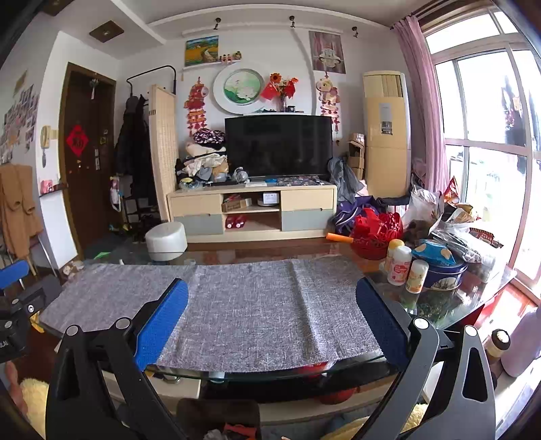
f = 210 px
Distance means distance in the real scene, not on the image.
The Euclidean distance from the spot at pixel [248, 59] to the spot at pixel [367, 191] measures 193 cm.
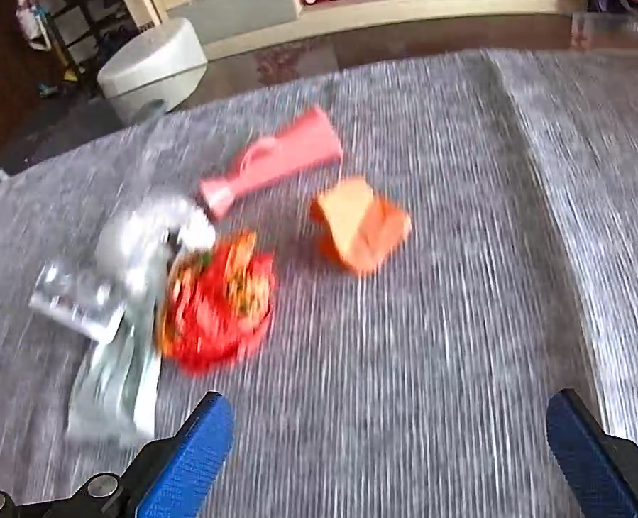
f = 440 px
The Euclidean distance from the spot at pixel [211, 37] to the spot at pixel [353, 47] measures 125 cm.
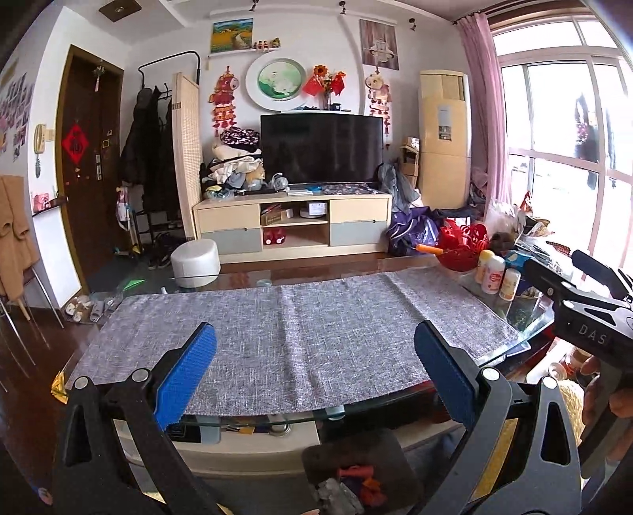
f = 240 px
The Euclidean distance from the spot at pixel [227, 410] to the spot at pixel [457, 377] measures 36 cm.
